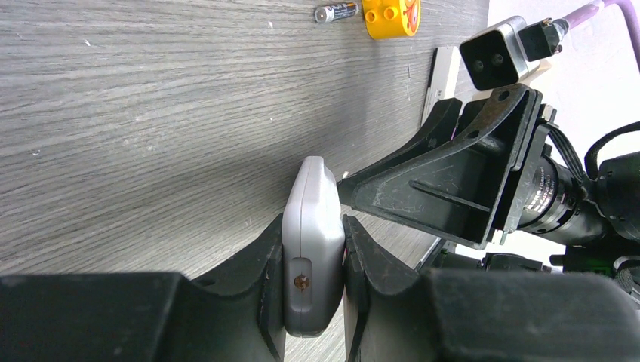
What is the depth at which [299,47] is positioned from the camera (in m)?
0.206

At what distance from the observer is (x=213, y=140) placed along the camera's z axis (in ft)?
0.542

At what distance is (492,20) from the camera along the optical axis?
2.005 feet

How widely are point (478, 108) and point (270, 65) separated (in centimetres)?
14.5

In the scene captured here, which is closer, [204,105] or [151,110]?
[151,110]

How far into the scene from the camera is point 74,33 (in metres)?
0.113

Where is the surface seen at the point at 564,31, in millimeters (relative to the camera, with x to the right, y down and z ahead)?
(156, -96, 206)

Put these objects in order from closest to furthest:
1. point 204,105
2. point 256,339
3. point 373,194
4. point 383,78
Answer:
point 256,339
point 204,105
point 373,194
point 383,78

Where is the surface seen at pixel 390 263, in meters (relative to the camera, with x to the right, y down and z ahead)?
(0.019, 0.022, 0.088)

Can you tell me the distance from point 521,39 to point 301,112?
15.5cm

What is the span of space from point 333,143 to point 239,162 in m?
0.092

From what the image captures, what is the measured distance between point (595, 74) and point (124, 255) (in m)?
0.736

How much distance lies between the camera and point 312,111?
8.90 inches

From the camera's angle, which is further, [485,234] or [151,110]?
[485,234]

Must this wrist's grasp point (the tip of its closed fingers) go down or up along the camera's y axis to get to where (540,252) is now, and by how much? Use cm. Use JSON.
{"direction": "down", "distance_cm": 13.4}

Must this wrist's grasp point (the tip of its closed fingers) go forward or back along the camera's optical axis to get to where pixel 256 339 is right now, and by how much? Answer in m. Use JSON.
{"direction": "back", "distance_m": 0.081}

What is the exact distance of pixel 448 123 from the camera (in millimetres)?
238

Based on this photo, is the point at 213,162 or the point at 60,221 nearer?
the point at 60,221

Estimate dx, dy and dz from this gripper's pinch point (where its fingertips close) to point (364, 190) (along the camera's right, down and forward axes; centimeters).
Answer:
(2.8, -1.3, 3.3)

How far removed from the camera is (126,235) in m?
0.137

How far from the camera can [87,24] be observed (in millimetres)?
116

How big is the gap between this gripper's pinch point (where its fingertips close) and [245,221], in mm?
58

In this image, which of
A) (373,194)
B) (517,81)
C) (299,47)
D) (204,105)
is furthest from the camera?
(517,81)

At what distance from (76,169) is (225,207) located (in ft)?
0.235

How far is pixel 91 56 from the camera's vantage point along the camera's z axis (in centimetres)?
11.8

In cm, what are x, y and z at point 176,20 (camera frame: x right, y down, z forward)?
(-6.3, -7.0, 14.1)

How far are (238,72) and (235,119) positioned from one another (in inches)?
0.96
